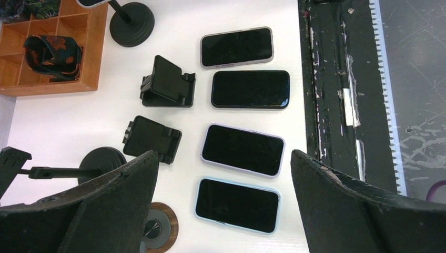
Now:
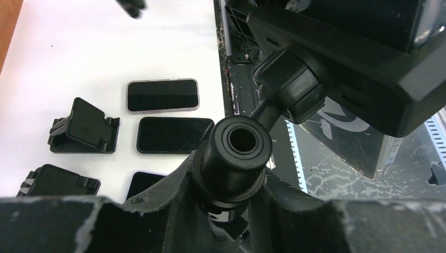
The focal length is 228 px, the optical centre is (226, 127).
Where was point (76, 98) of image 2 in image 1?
[156, 56]
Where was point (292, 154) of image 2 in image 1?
[385, 111]
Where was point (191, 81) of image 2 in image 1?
[265, 30]
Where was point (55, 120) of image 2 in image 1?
[143, 77]
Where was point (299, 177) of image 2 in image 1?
[391, 138]
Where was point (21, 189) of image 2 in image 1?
[125, 135]
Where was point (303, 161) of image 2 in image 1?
[399, 119]
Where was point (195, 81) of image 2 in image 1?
[269, 30]
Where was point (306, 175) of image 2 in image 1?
[402, 136]
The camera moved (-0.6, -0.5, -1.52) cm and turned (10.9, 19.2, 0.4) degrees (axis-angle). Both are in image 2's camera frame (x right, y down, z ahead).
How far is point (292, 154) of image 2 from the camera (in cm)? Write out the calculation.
Same point in image 1: (385, 111)
Lens distortion: small
With the camera's turn undone = (385, 111) rotated by (-10.9, -19.2, -0.4) degrees = (290, 153)
Disparity in x = 290 - 292 = -2 px, too small to triangulate
Depth by eye ≈ 47.3 cm
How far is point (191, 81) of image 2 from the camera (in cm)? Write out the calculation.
Same point in image 1: (265, 30)
Lens distortion: small
With the camera's turn undone = (265, 30) rotated by (-10.9, -19.2, -0.4) degrees = (187, 78)
Disparity in x = 187 - 191 = -4 px, too small to triangulate
Depth by eye ≈ 50.4 cm
